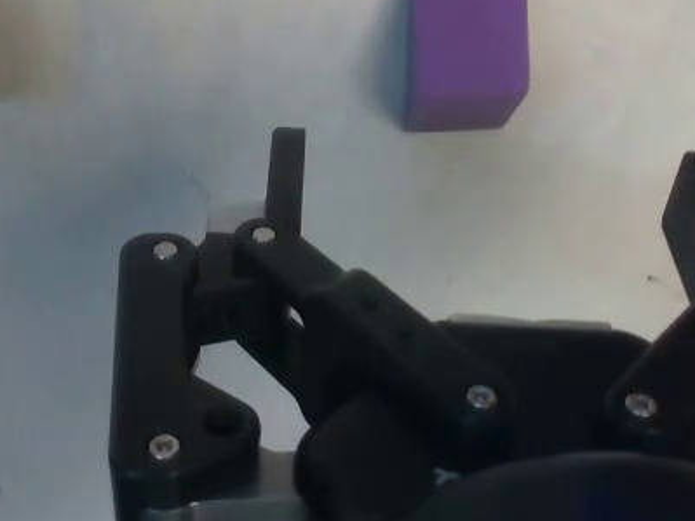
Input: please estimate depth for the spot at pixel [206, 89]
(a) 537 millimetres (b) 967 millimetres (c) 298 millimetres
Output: c
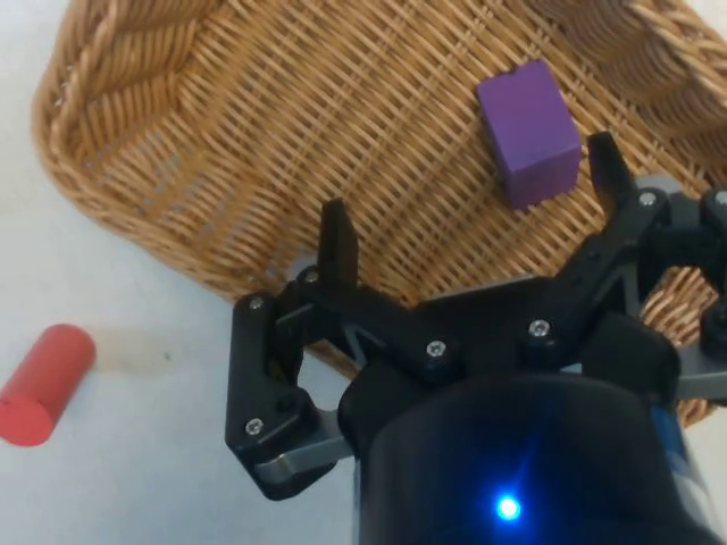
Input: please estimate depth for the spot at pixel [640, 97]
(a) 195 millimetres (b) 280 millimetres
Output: b
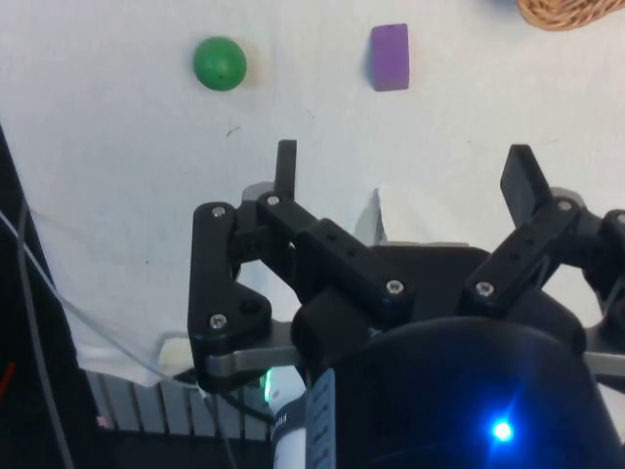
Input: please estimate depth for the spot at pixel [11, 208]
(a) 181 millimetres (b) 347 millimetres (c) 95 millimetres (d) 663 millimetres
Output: d
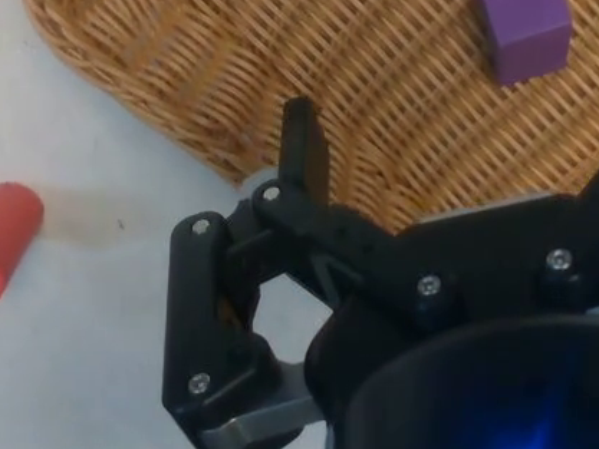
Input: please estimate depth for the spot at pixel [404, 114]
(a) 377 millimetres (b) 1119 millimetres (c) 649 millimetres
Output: a
